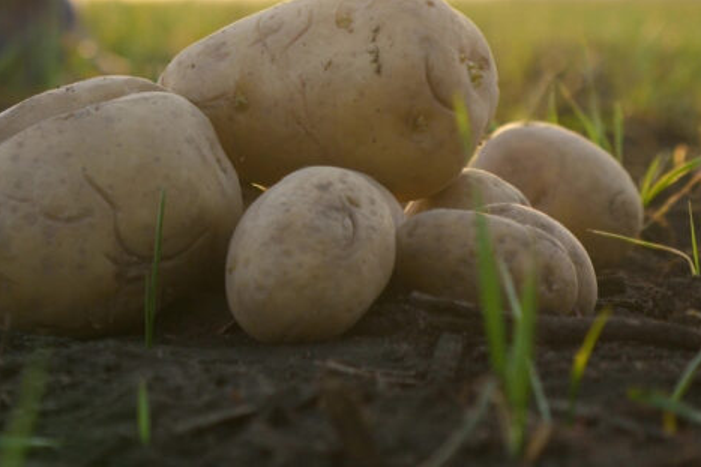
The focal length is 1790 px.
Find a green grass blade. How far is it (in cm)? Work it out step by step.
Pixel: (521, 362)
Opposite edges: (514, 452), (532, 266)
Size in pixels = sqrt((532 - 514)^2 + (452 - 266)^2) = 187 px
Actual size ≈ 5.2 cm
Depth = focal length * actual size / size in pixels = 1790 * 5.2 / 187 = 49.8 cm
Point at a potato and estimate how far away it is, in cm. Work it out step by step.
Pixel: (345, 86)
Opposite edges: (159, 80), (496, 86)
Size in pixels = sqrt((496 - 159)^2 + (86 - 80)^2) = 337 px
Actual size ≈ 11.9 cm
Depth = focal length * actual size / size in pixels = 1790 * 11.9 / 337 = 63.2 cm
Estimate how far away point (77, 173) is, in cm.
59.9
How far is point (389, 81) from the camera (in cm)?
62.1
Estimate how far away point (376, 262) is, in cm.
58.4
